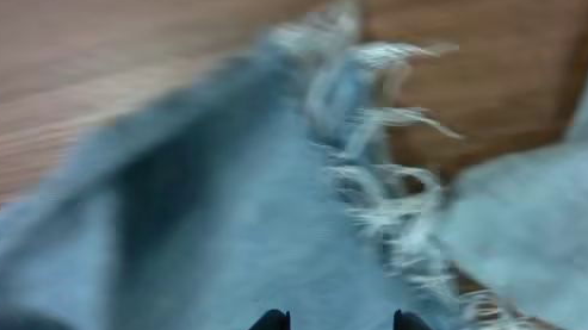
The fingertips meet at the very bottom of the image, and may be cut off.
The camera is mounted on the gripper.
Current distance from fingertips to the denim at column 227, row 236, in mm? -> 77 millimeters.
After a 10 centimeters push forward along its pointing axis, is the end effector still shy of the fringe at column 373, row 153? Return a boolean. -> False
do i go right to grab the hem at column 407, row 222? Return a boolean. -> True
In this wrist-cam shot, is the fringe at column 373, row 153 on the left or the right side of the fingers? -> Right.
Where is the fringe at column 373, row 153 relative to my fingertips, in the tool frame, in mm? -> 11 millimeters to the right, 26 millimeters up, 54 millimeters forward.
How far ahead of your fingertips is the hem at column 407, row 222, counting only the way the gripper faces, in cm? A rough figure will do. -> 4 centimeters.
